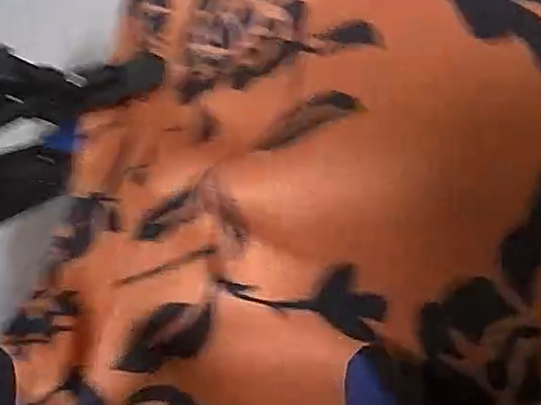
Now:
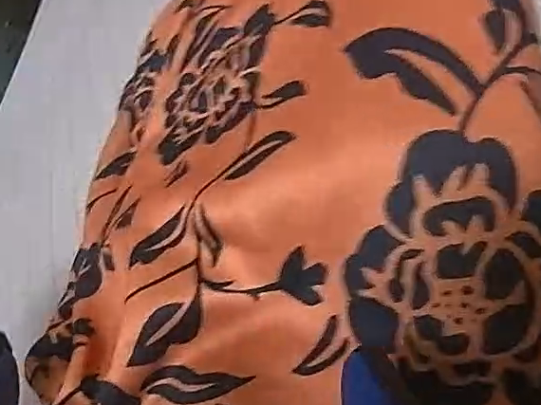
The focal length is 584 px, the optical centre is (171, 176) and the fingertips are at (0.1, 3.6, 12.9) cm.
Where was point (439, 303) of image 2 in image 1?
out of view
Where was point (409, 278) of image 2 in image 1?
[519, 364]
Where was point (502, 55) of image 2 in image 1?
out of view
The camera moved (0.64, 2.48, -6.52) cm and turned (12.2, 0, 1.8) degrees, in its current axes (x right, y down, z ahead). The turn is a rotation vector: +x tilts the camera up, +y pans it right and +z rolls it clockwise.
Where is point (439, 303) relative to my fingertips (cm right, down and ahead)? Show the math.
Same point in image 1: out of view, so can't triangulate
Depth ≈ 14.0 cm
Right of the camera ≈ 7.1 cm
Down from the camera ≈ 3.4 cm
Offset = (right, down, depth) − fingertips = (7.1, 3.4, 14.0) − (0.1, 3.6, 12.9) = (7.0, -0.2, 1.1) cm
Between the fingers? no
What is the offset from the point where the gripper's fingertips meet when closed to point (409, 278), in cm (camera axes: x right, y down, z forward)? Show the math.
Same point in image 1: (519, 364)
Lens distortion: too large to triangulate
Depth ≈ 14.9 cm
Right of the camera ≈ 6.5 cm
Down from the camera ≈ 2.8 cm
Offset = (right, down, depth) − fingertips = (6.5, 2.8, 14.9) − (0.1, 3.6, 12.9) = (6.4, -0.8, 2.0) cm
Between the fingers? no
